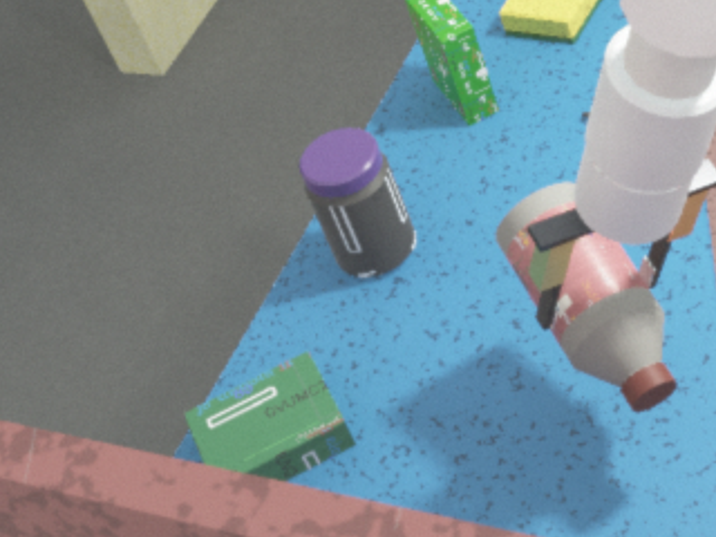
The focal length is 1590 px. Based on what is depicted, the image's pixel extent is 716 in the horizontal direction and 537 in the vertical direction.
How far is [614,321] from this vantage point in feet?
2.925

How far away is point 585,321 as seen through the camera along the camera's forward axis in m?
0.898

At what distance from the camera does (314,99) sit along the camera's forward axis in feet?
8.340

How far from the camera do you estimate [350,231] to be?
1087mm

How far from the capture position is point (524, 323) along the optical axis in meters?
1.056

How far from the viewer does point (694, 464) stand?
941 mm

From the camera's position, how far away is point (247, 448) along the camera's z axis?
101.8cm

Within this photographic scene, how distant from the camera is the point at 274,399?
3.412ft

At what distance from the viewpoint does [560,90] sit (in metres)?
1.204
